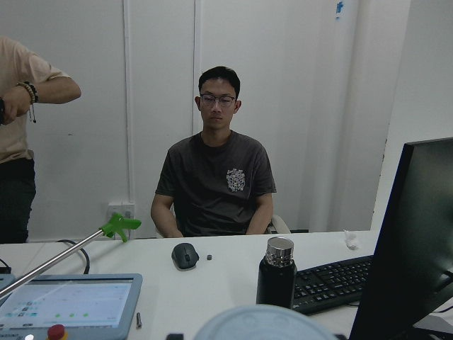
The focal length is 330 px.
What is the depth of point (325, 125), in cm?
202.3
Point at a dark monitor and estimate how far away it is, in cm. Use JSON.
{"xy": [409, 282], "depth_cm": 47.9}
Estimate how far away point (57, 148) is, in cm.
207.2
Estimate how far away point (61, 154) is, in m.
2.087
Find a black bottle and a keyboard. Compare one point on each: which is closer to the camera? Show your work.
Black bottle: pixel (277, 272), depth ≈ 58.5 cm
Keyboard: pixel (333, 285), depth ≈ 82.2 cm
Depths: 58.5 < 82.2
Closer: black bottle
